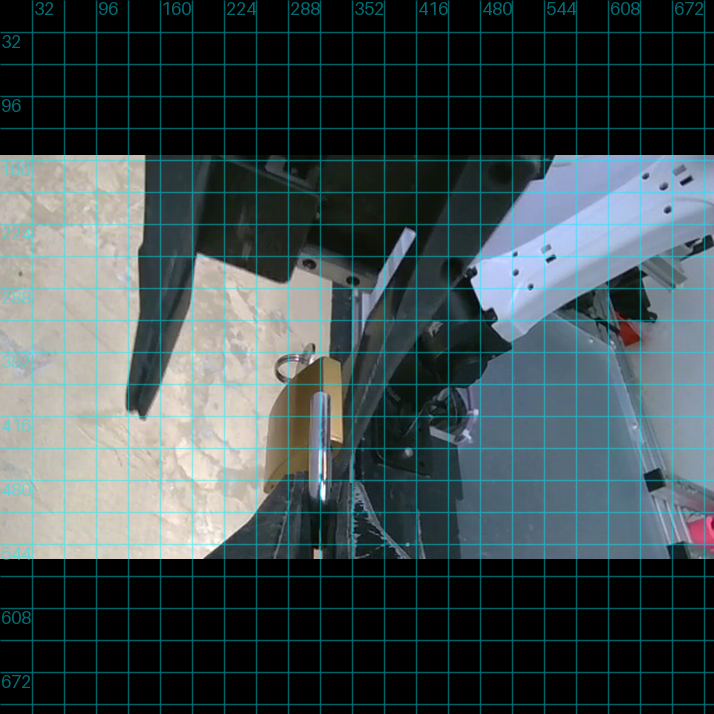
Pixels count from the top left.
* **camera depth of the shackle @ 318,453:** 0.148m
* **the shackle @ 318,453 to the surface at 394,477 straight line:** 0.385m
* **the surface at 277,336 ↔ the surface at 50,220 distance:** 0.217m
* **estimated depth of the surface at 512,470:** 0.631m
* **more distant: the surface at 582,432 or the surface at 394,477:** The surface at 582,432
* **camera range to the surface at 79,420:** 0.381m
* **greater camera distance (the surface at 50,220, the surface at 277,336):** The surface at 277,336
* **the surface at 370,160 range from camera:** 0.184m
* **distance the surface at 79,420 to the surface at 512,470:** 0.461m
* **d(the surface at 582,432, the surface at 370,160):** 0.694m
